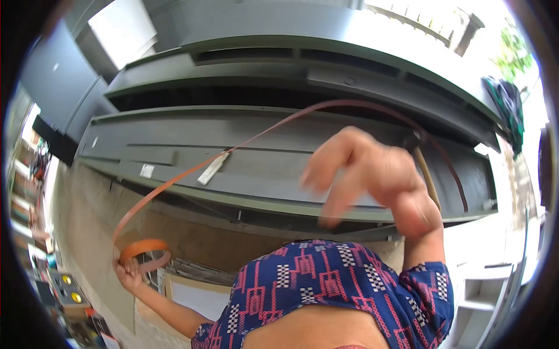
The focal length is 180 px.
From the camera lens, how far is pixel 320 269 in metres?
0.231

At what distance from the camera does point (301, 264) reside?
0.835 ft

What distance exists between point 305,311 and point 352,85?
17.93 inches

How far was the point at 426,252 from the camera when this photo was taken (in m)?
0.185

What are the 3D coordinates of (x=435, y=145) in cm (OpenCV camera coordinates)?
(52.5, -7.1, 43.1)

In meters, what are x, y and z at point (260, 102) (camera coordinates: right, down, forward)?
(-0.080, -0.254, 0.685)

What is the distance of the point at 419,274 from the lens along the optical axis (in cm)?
15.7

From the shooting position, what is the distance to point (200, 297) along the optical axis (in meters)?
0.712

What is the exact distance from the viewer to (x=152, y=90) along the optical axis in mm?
845

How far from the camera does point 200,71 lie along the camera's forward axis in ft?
1.932

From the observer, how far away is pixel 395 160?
0.346 ft

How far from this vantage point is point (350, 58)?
37.1 cm

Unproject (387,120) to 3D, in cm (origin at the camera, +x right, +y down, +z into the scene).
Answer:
(30.8, -13.1, 44.0)
